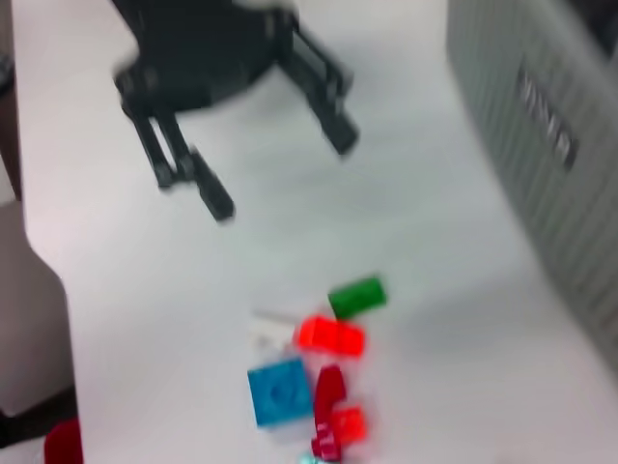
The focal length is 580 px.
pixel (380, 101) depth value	41.7 cm
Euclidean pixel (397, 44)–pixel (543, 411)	27.5 cm
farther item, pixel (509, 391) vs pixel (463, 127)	Pixel (463, 127)
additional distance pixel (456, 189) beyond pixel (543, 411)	6.8 cm
